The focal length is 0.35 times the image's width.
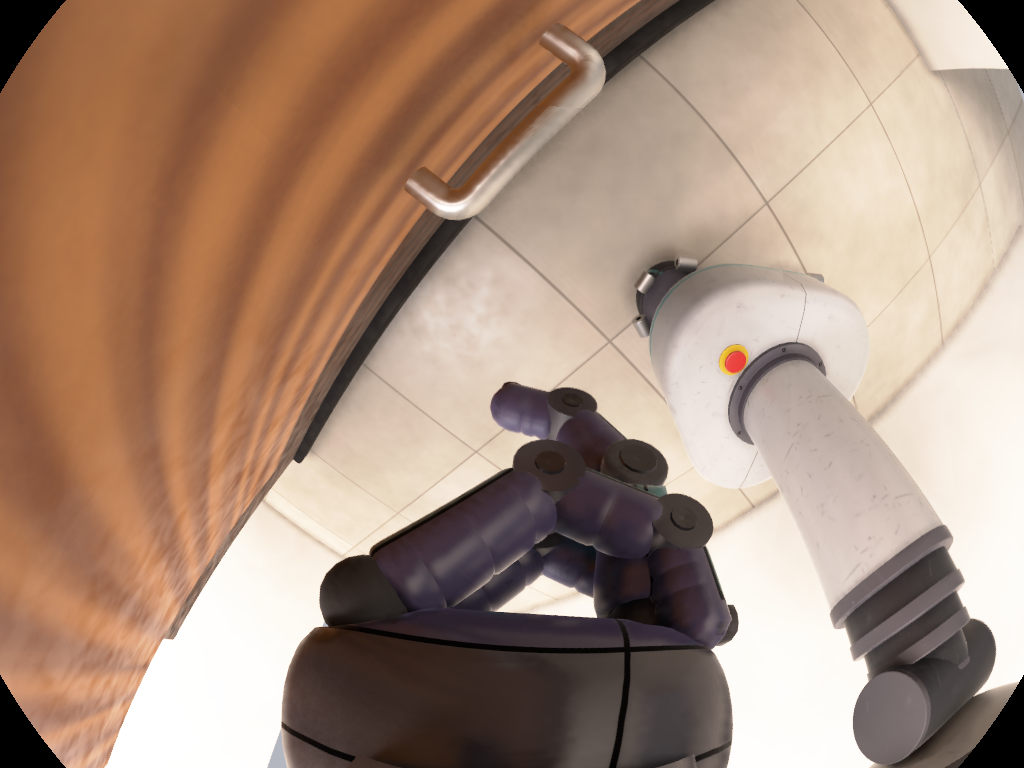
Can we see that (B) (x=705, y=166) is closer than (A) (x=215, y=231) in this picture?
No

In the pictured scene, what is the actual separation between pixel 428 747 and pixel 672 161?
2.359ft

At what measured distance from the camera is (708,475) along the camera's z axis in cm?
54.1

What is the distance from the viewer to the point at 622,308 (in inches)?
26.51

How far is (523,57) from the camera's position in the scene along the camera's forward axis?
0.146 metres

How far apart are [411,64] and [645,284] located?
0.510m

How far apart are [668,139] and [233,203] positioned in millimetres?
674

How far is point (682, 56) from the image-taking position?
0.392 meters

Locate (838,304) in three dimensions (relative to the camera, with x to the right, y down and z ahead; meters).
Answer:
(0.477, -0.116, 0.353)

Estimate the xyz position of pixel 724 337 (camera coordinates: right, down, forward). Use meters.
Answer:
(0.283, -0.062, 0.412)

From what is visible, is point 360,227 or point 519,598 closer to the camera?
point 360,227

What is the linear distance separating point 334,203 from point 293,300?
2.61 inches

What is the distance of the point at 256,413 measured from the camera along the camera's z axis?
9.11 inches

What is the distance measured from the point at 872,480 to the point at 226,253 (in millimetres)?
473

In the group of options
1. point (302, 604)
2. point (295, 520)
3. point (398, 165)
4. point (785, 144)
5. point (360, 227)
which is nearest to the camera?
point (398, 165)

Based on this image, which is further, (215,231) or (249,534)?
(249,534)

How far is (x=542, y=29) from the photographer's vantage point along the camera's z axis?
0.408ft

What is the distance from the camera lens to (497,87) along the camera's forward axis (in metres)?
0.163

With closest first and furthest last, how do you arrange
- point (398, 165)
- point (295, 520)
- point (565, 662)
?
point (565, 662)
point (398, 165)
point (295, 520)

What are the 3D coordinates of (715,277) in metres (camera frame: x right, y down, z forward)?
(0.282, -0.148, 0.422)

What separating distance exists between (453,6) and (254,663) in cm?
171.0

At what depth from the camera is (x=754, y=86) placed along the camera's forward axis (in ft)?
1.269

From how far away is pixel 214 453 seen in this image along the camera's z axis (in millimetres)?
182
